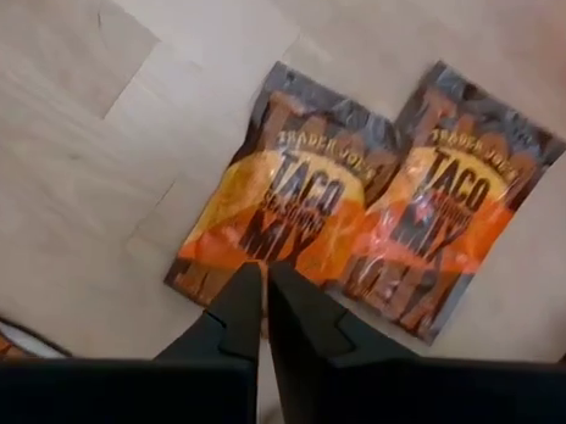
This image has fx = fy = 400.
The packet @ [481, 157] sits 6 inches from the gripper's fingertips.
